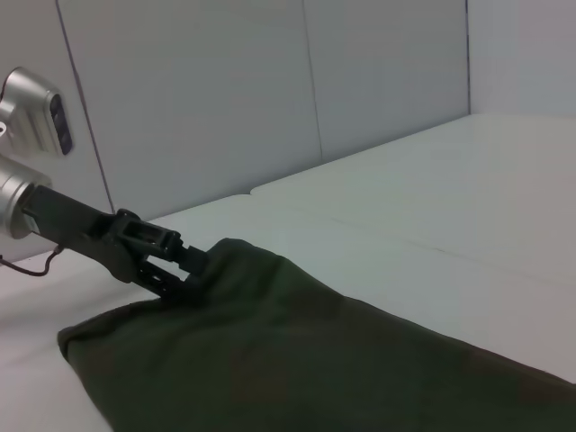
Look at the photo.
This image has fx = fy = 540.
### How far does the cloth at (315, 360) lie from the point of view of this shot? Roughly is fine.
41 cm

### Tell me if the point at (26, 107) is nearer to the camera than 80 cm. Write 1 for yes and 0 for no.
1

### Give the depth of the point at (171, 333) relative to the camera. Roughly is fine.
48 cm

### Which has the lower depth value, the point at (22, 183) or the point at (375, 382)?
the point at (375, 382)

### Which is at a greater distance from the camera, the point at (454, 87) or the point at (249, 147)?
the point at (454, 87)

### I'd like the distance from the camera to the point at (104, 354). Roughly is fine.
46 cm

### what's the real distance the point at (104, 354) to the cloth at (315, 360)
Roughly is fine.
18 cm

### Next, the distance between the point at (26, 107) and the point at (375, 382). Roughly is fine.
42 cm

